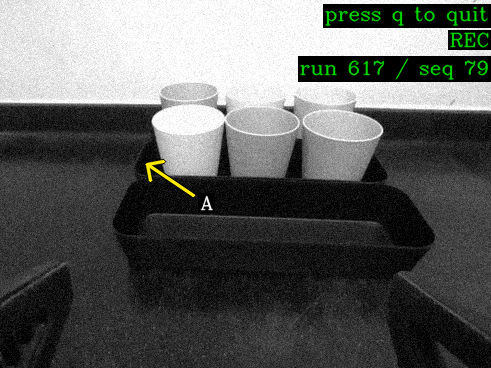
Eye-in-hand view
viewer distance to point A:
38.9 cm.
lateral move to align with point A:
9.3 cm left.
